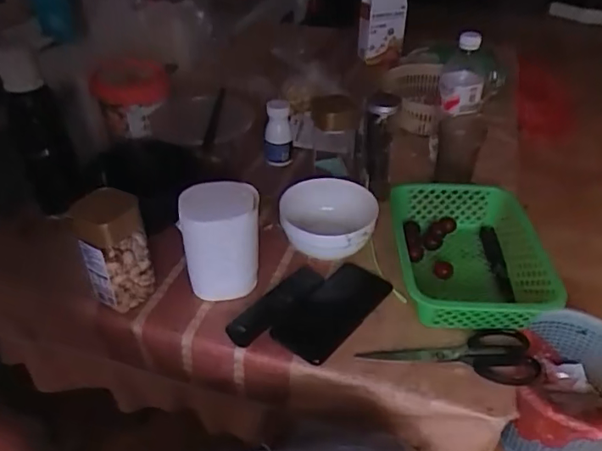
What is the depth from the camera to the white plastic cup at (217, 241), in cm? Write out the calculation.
Edges: (217, 181), (217, 301)
Physical span across the view ≈ 14.9 cm
Apparent span = 301 - 181 = 120 px
Focal length ≈ 530 px
Distance = focal length × physical span / apparent span = 530 × 14.9 / 120 = 65.8 cm
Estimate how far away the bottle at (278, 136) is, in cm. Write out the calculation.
Edges: (278, 99), (278, 166)
Physical span across the view ≈ 11.8 cm
Apparent span = 166 - 99 = 67 px
Distance = focal length × physical span / apparent span = 530 × 11.8 / 67 = 93.3 cm
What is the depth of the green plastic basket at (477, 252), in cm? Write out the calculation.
Edges: (403, 280), (561, 280)
Physical span across the view ≈ 21.2 cm
Apparent span = 561 - 403 = 158 px
Distance = focal length × physical span / apparent span = 530 × 21.2 / 158 = 71.1 cm
